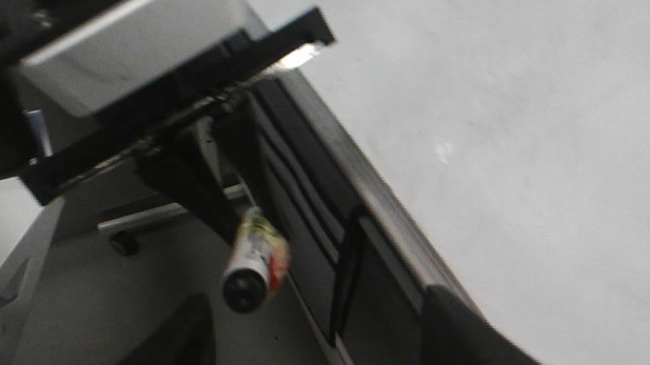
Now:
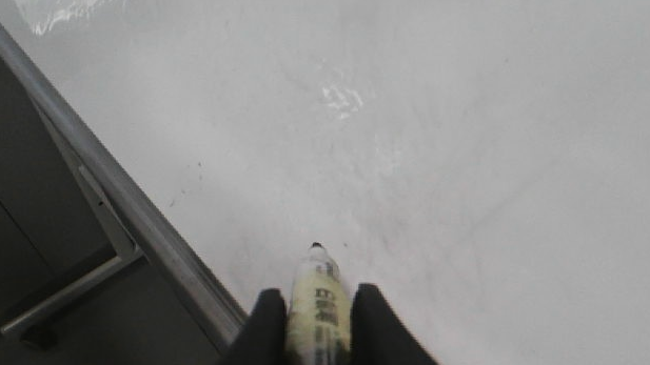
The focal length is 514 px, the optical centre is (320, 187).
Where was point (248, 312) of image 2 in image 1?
[376, 168]
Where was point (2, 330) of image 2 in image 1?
[99, 226]
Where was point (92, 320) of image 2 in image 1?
[171, 240]
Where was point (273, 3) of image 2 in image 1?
out of view
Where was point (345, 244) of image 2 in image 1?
[468, 122]
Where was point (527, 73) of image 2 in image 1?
[645, 5]
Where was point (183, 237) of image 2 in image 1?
[334, 112]
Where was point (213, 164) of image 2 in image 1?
[371, 59]
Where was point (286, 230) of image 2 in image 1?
[422, 110]
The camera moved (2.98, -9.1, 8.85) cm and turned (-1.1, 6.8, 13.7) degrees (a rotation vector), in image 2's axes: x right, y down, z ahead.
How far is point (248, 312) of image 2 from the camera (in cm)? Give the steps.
Same point in image 1: (376, 168)
Lens distortion: small
Corrected for the turn = (376, 168) rotated by (1.1, -6.8, -13.7) degrees = (308, 153)
Disparity in y = 153 − 312 = -159 px
Pixels from centre = 153 − 187 = -34 px
Depth = (focal length × move down − pixels from centre × move ahead) ÷ disparity = (514 × (-9.1) − (-34) × 8.85) ÷ (-159) = (-4677.4 − (-300.9)) ÷ (-159) = -4376.5 ÷ (-159) = 27.5 cm
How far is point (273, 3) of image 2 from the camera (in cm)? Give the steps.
Same point in image 1: out of view, so can't triangulate
Estimated depth ≈ 27.6 cm
